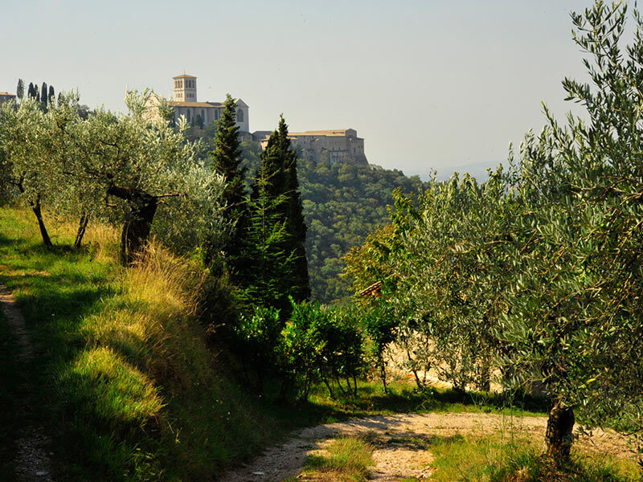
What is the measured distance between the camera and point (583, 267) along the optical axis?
609cm

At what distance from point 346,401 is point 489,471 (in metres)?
9.27

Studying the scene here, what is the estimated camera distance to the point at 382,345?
1967cm

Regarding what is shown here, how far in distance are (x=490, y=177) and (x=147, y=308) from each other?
26.0ft

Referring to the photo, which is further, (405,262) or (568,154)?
(405,262)

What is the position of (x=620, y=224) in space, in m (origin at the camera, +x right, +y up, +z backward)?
(3.54, 0.20, -6.08)

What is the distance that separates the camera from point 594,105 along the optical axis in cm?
680

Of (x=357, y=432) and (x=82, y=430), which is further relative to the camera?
(x=357, y=432)

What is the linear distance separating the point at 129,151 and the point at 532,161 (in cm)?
1220

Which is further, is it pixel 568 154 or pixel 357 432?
pixel 357 432

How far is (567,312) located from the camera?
6.38 m

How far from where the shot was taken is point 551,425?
9359mm

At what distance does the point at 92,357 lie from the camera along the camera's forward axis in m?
8.45

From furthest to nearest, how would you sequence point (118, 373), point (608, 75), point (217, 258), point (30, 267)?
point (217, 258) > point (30, 267) > point (118, 373) > point (608, 75)

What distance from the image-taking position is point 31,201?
18469mm

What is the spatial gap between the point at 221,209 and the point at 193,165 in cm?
196

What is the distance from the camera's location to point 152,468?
23.5 ft

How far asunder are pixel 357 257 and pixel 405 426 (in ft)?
86.0

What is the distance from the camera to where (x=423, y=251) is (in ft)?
36.5

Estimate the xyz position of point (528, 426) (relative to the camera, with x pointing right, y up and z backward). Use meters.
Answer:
(5.88, -5.27, -14.56)

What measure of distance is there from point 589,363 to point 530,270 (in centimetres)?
133

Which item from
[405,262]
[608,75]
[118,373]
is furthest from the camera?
[405,262]

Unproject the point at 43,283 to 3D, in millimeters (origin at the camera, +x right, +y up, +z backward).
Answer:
(-7292, -1105, -13414)
